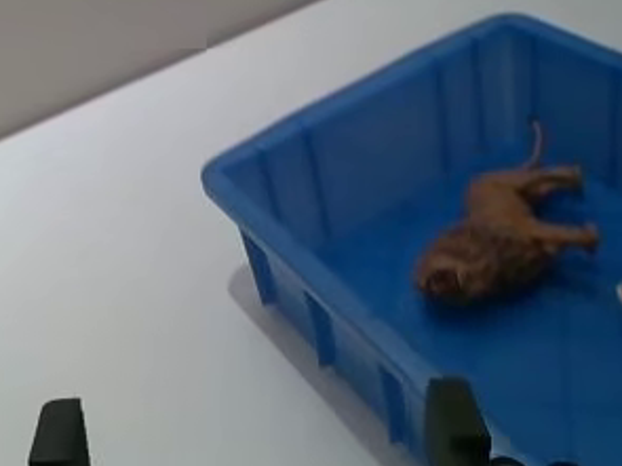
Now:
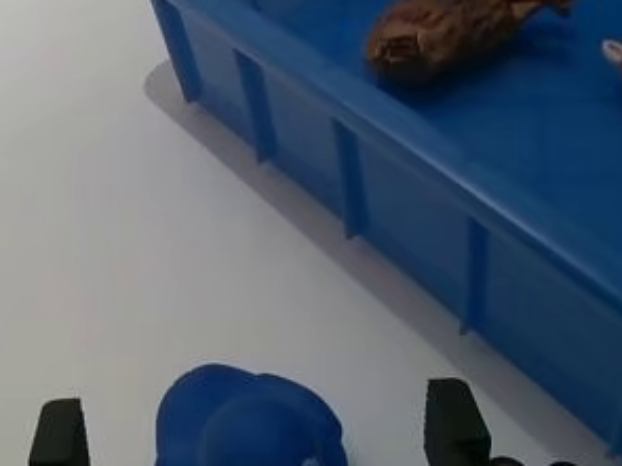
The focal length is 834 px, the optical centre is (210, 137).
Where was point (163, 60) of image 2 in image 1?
[245, 264]
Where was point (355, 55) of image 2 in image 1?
[408, 278]
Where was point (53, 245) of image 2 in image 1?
[145, 426]
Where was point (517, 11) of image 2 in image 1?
[549, 248]
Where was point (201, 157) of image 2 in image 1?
[273, 356]
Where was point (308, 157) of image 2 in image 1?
[360, 372]
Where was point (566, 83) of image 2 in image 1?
[589, 316]
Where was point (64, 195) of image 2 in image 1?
[156, 381]
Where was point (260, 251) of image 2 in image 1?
[317, 449]
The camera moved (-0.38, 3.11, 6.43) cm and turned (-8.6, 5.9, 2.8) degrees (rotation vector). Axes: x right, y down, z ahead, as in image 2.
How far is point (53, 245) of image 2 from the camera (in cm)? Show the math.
Match in image 1: (145, 426)
Lens distortion: small
With the camera's turn undone = (145, 426) rotated by (8.6, -5.9, -2.8) degrees = (73, 299)
Shift in y = 299 - 245 = 54 px
Pixels from centre = 299 - 137 = 162 px
Depth = (focal length * move down - pixels from centre * move ahead) / shift = (834 * 3.11 - 162 * 6.43) / 54 = (2593.74 - 1041.66) / 54 = 1552.08 / 54 = 28.7 cm
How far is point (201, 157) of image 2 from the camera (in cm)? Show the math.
Match in image 1: (273, 356)
Lens distortion: small
With the camera's turn undone = (273, 356) rotated by (8.6, -5.9, -2.8) degrees = (194, 225)
Shift in y = 225 - 157 = 68 px
Pixels from centre = 225 - 137 = 88 px
Depth = (focal length * move down - pixels from centre * move ahead) / shift = (834 * 3.11 - 88 * 6.43) / 68 = (2593.74 - 565.84) / 68 = 2027.9 / 68 = 29.8 cm
